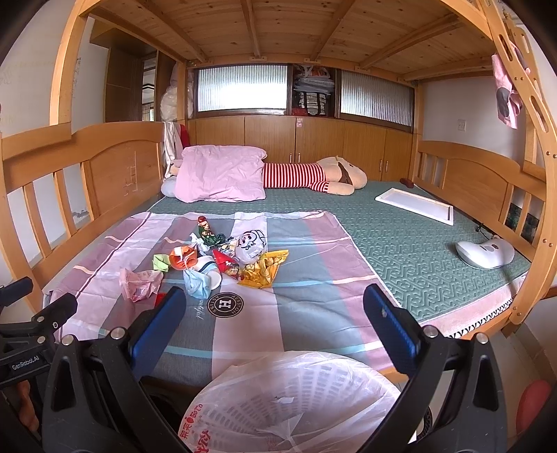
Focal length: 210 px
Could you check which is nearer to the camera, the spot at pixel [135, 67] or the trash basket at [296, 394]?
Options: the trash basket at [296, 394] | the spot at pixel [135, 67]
the trash basket at [296, 394]
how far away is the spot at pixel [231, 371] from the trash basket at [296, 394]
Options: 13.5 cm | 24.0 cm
13.5 cm
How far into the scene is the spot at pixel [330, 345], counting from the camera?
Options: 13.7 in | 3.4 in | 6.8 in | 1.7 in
13.7 in
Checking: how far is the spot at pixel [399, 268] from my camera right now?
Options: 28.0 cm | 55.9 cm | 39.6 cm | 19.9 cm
55.9 cm
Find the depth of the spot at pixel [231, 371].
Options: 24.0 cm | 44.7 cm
24.0 cm
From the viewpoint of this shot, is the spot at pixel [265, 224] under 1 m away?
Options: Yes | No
Yes
